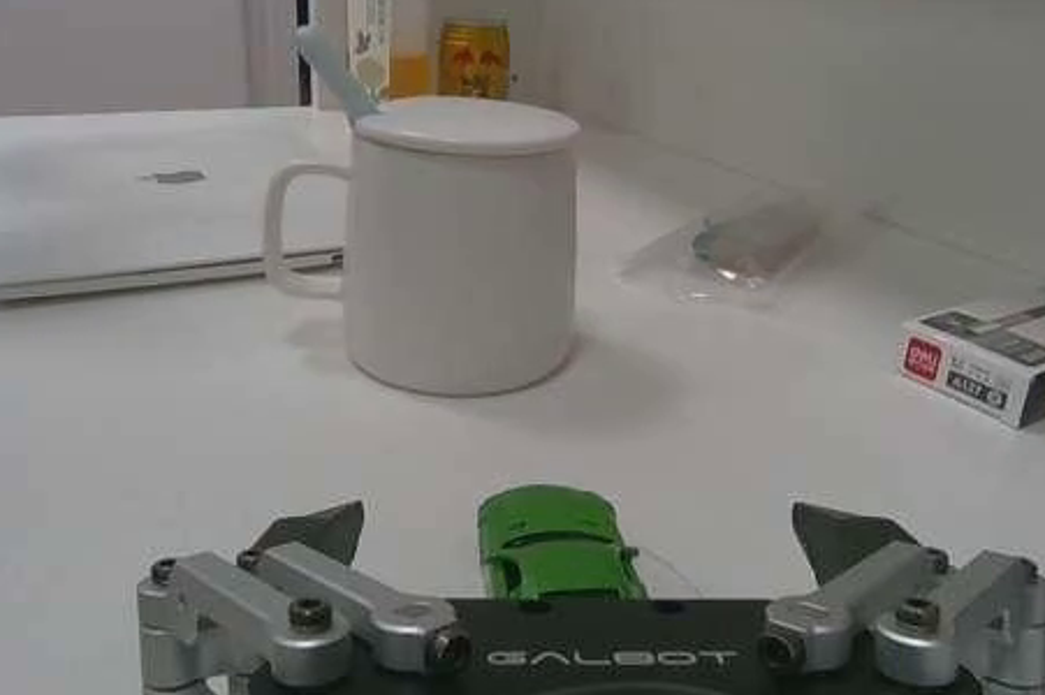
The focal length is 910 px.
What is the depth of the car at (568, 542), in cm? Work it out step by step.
Real size ≈ 3.6 cm
Opposite edges: (478, 544), (624, 541)
Apparent size = sqrt((624 - 478)^2 + (544 - 541)^2) = 146 px
Depth = focal length * real size / apparent size = 910 * 3.6 / 146 = 22.4 cm
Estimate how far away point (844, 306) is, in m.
0.45
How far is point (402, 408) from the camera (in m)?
0.32
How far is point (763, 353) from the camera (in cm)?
39.0
